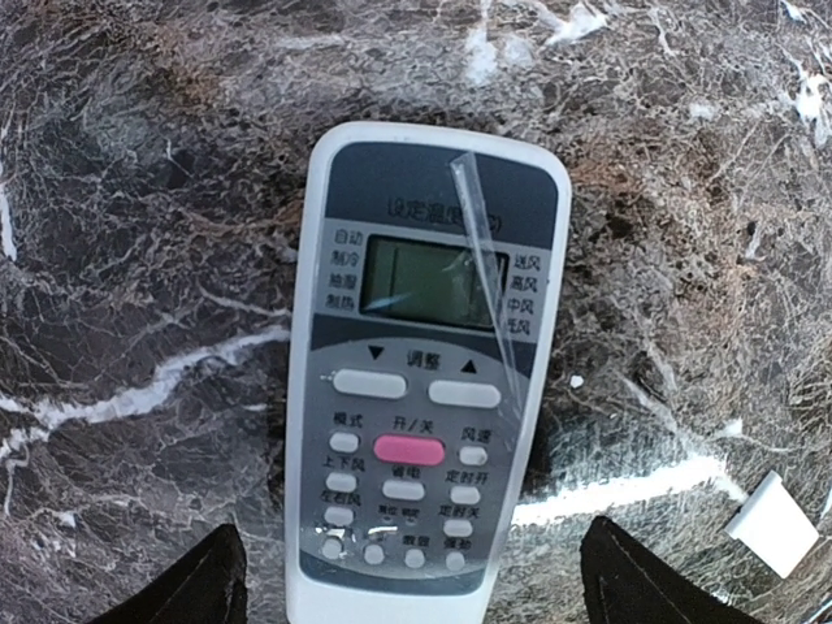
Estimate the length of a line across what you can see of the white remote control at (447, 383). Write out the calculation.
Real span ≈ 5.2 cm
Edge pixels: (290, 367), (540, 393)
Span in the image = √((540 − 290)² + (393 − 367)²) = 251 px
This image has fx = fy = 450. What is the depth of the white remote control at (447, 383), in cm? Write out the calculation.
Depth = focal length × real span ÷ span in the image = 450 × 5.2 ÷ 251 = 9.3 cm
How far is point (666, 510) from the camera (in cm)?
11.1
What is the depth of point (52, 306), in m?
0.103
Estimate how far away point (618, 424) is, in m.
0.107
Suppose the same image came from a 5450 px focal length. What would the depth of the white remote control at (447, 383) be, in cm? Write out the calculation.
Depth = focal length × real span ÷ span in the image = 5450 × 5.2 ÷ 251 = 112.9 cm
